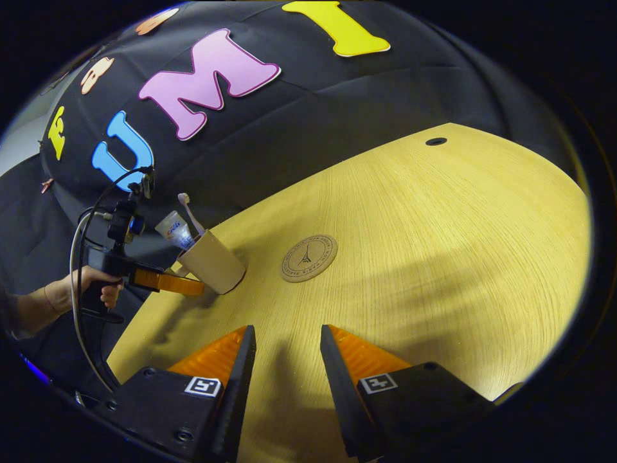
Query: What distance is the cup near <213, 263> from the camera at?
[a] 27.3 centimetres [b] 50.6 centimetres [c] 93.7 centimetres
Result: [a]
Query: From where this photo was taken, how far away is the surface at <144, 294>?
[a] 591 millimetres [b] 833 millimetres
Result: [b]
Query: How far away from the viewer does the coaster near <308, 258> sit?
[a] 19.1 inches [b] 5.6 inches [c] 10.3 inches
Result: [c]
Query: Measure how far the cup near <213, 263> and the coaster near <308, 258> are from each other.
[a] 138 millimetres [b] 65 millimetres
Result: [a]
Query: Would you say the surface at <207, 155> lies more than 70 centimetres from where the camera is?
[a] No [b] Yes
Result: [a]
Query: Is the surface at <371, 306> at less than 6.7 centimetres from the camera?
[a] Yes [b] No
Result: [b]
